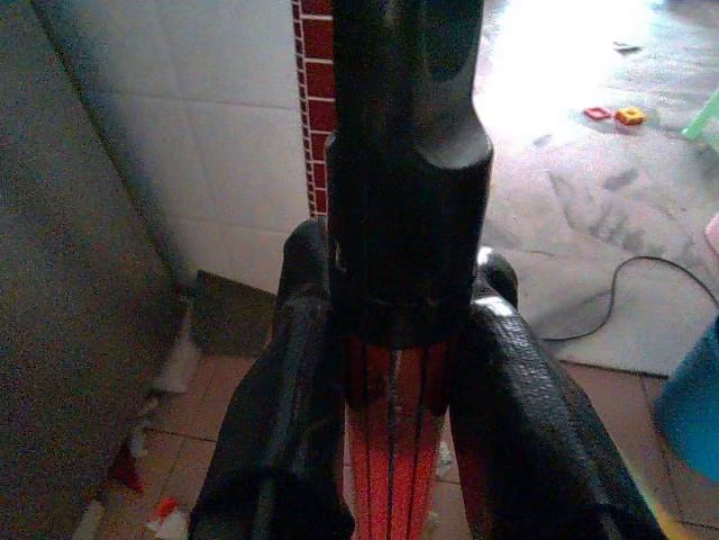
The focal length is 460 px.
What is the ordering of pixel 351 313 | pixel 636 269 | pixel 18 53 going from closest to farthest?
pixel 351 313 < pixel 18 53 < pixel 636 269

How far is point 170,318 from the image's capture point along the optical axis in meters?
0.842

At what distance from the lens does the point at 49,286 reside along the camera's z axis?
21.81 inches

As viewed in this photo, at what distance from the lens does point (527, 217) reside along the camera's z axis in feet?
4.070

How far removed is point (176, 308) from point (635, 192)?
125.1cm

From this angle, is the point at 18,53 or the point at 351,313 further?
the point at 18,53

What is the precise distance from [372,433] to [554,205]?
4.318 ft

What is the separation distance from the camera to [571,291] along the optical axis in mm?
1059

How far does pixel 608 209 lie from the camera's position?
126.1 centimetres

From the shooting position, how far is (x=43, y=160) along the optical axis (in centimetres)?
51.9

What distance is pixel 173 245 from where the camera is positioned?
0.896m

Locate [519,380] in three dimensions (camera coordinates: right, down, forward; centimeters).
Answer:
(2.3, 1.6, 6.6)

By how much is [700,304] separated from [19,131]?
50.15 inches

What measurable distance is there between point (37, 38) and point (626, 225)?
4.206ft

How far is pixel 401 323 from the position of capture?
0.228 ft

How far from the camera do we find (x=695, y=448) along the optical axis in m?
0.786

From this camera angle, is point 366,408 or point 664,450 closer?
point 366,408

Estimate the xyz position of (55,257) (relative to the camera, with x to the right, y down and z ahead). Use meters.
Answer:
(-0.376, -0.014, 0.558)

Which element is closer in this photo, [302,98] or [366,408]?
[366,408]

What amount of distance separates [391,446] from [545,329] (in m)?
0.979

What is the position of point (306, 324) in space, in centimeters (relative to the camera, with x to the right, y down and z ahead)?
(-0.9, 0.9, 7.6)

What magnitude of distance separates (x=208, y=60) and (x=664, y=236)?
116.5 centimetres

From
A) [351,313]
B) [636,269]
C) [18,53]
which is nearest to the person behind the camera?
[351,313]
